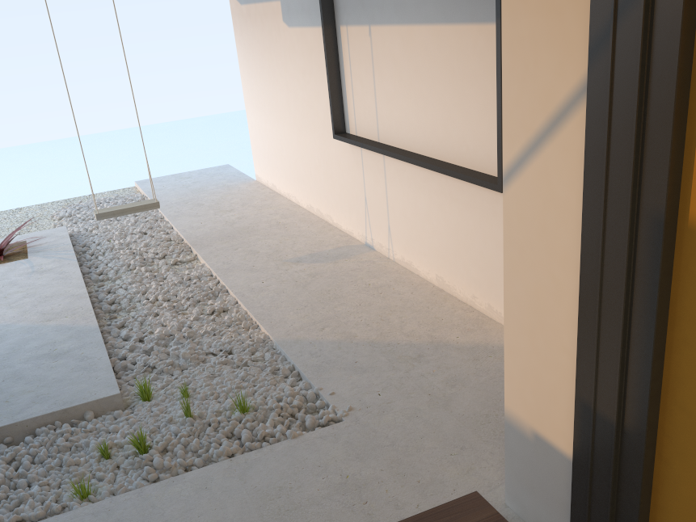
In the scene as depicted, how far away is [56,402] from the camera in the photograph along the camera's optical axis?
3.26 meters

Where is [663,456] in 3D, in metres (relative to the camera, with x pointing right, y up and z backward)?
(0.75, -0.46, -1.67)

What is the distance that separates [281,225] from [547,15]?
420 centimetres

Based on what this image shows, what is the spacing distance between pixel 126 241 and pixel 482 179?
3523 millimetres

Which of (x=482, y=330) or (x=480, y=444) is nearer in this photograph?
(x=480, y=444)

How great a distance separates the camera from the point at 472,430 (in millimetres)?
2841

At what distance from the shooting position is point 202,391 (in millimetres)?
3384

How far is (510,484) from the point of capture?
235cm

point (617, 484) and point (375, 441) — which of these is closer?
point (617, 484)

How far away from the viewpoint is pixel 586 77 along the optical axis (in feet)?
5.41

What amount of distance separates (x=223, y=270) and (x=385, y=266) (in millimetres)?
1128

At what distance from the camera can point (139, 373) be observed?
3.63 meters

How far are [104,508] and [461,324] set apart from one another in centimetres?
200

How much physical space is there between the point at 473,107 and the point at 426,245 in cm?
103

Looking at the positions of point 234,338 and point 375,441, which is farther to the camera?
point 234,338

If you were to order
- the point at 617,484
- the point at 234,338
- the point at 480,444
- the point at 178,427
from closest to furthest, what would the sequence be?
the point at 617,484, the point at 480,444, the point at 178,427, the point at 234,338

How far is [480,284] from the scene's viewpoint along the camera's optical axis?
3831 millimetres

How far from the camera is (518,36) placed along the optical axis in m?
1.84

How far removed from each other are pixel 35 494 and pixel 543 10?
248cm

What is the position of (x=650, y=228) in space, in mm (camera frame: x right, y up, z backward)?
(636, 68, -1515)

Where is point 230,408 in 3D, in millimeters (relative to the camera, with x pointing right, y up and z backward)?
(-529, -666, -3179)

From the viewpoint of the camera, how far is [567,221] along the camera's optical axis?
5.94 feet

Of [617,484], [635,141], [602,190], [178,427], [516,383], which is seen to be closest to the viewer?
[635,141]
